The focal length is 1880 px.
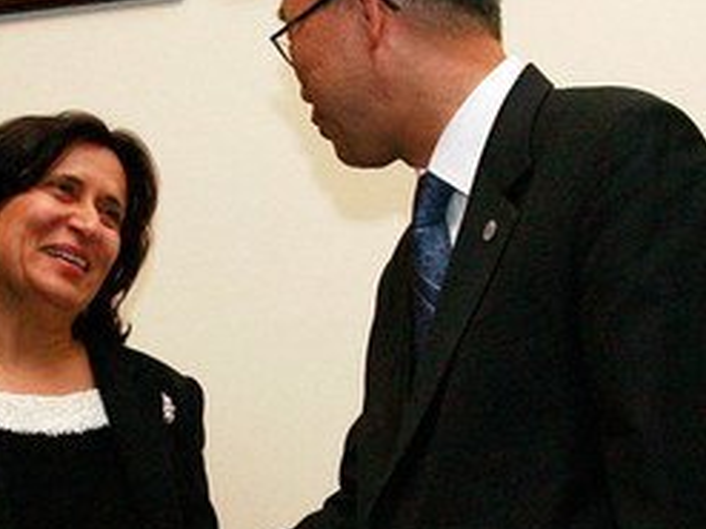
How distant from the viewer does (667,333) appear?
1.92m

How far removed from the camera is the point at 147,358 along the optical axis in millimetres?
3218

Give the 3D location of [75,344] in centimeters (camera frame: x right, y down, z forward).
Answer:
(-48, 14, 321)

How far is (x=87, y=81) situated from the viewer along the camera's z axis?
3654 mm

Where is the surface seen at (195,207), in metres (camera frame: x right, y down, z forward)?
(-0.30, -0.11, 3.56)

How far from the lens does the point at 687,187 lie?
6.57ft

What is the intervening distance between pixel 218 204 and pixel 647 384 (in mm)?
1745

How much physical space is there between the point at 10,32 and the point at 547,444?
2030mm

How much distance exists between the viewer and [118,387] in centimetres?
311

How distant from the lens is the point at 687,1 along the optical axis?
3.30m

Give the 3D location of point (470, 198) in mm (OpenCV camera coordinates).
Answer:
(135, -77, 2194)

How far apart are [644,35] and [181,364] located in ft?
3.41

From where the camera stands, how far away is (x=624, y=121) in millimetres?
2045

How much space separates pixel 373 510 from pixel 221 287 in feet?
4.50

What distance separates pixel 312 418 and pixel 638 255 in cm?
153

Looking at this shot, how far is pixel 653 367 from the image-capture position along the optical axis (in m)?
1.91

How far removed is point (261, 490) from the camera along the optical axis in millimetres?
3449

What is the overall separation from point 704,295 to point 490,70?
525mm
